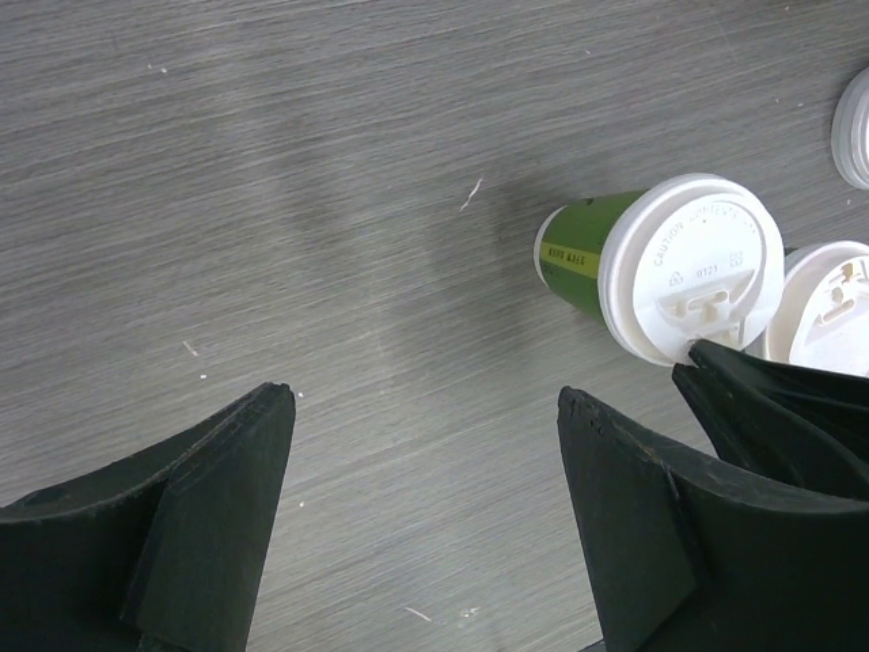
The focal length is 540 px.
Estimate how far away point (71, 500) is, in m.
0.069
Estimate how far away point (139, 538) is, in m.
0.070
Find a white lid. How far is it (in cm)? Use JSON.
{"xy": [693, 257], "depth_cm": 23.7}
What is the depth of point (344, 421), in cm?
33.2
